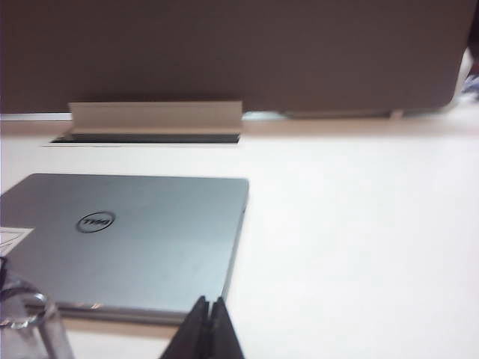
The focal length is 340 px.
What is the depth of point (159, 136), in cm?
68.0
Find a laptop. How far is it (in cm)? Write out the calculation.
Location: (143, 239)
Endpoints: (19, 244), (236, 250)
Size in the image = sqrt((236 - 19)^2 + (250 - 244)^2) = 217 px
Actual size: about 22.6 cm
Depth = focal length * actual size / size in the image = 340 * 22.6 / 217 = 35.4 cm
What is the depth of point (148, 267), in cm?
31.7
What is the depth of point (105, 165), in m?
0.567
